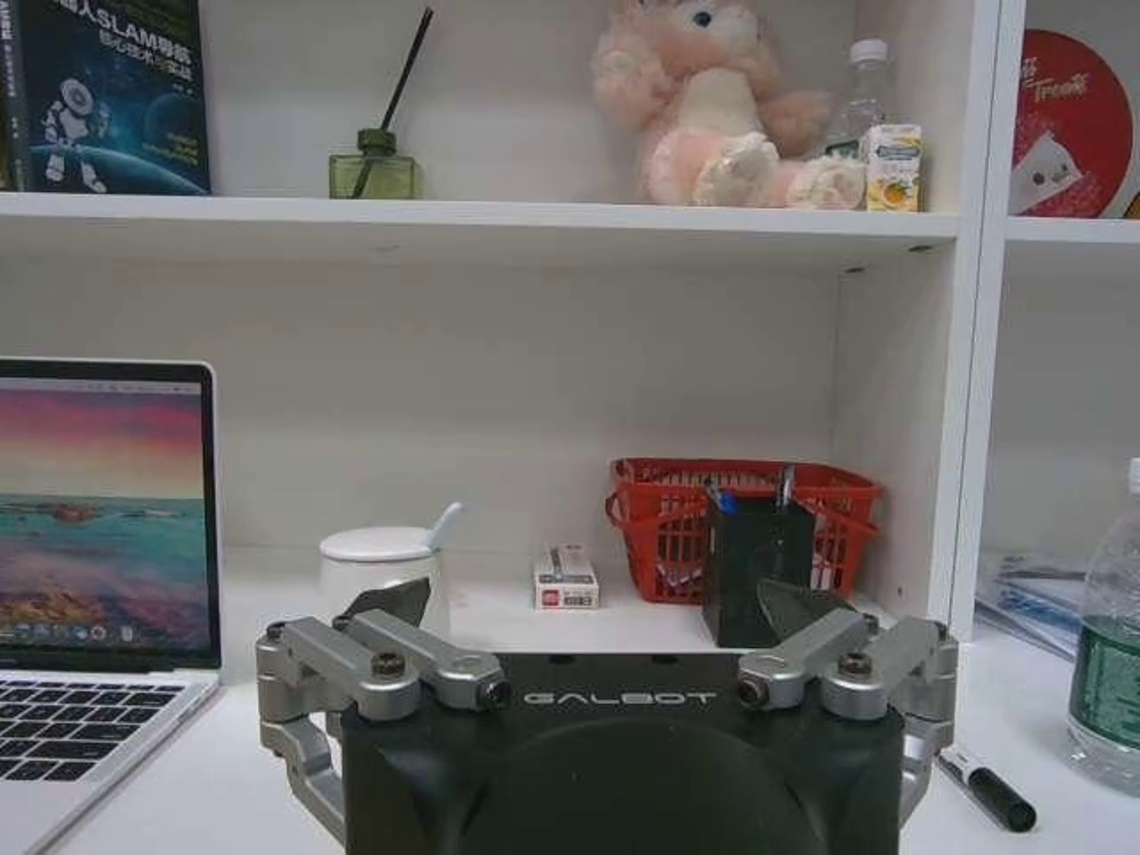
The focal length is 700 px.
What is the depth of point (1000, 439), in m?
0.781
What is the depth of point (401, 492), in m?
0.800
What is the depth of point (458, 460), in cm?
79.5
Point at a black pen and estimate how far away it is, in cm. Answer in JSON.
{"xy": [984, 788], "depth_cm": 34.9}
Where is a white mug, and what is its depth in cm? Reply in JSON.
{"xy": [383, 560], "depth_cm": 44.3}
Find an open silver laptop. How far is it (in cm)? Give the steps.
Pixel: (98, 533)
Opposite edges: (110, 362), (110, 788)
Size in pixels = 788 − 362 = 426 px
Actual size ≈ 24.5 cm
Depth = focal length × actual size ÷ size in pixels = 700 × 24.5 ÷ 426 = 40.3 cm
